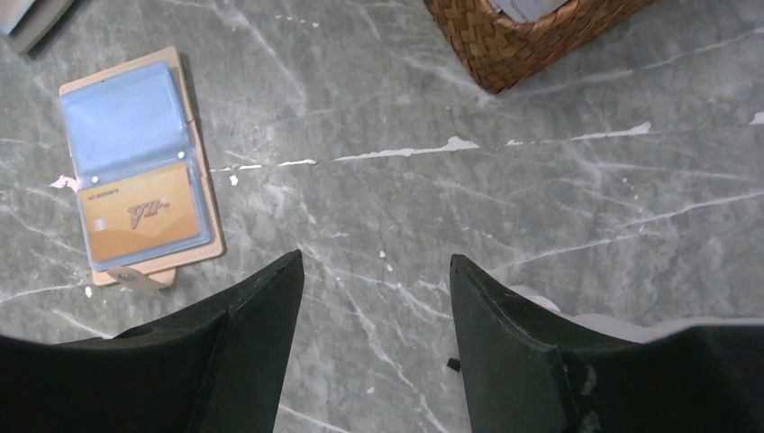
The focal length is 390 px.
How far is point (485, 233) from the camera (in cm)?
26.4
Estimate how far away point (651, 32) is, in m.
0.258
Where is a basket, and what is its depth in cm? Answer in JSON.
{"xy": [504, 49], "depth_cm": 20.7}
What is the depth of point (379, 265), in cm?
27.1
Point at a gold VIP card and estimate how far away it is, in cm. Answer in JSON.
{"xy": [139, 211], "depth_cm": 28.3}
